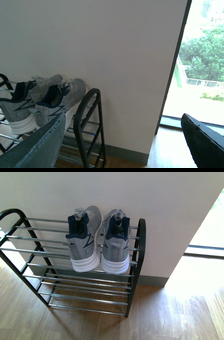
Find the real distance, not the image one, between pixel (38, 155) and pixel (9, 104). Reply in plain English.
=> Looks like 16.2 in.
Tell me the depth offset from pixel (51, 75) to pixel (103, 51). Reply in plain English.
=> About -3.7 in.
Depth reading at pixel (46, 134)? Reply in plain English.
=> About 2.9 in.
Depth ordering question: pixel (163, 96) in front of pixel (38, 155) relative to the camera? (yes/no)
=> no
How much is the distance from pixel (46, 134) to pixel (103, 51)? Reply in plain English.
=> Approximately 16.6 in.
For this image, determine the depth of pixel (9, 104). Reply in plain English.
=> Looks like 15.4 in.
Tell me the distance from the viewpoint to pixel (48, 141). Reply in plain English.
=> It's 3.0 in away.
